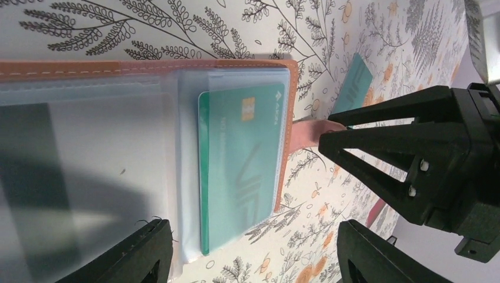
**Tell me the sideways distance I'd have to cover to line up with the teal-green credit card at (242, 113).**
About 0.007 m left, I think.

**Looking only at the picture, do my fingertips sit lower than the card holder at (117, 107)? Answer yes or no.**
Yes.

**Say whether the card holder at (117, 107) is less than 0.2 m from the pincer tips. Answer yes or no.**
Yes.

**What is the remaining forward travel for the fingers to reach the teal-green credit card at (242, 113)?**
The teal-green credit card at (242, 113): 0.042 m.

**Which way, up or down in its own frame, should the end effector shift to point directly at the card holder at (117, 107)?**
It's up in the gripper's frame.

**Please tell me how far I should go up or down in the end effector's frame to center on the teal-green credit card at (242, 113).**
Move 0.032 m up.

